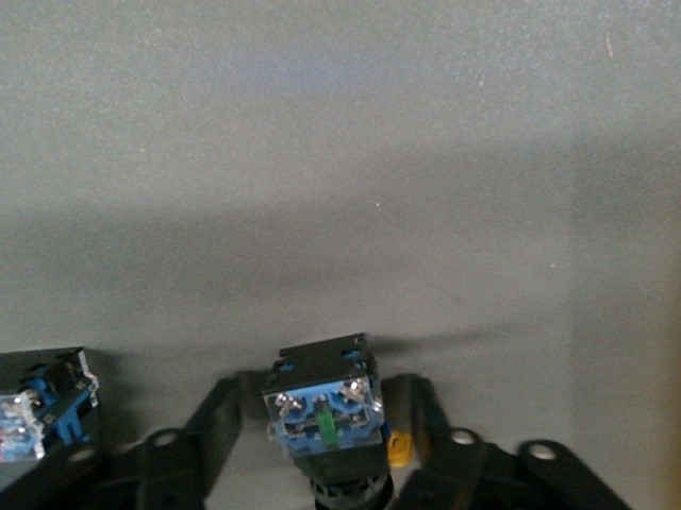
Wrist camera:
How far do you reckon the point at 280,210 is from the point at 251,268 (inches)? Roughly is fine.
1
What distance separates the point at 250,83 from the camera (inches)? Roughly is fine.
5
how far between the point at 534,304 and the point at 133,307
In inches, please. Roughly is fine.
6
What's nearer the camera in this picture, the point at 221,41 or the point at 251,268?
point at 221,41
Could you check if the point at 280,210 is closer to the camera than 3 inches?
no
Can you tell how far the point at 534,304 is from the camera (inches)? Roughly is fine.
6
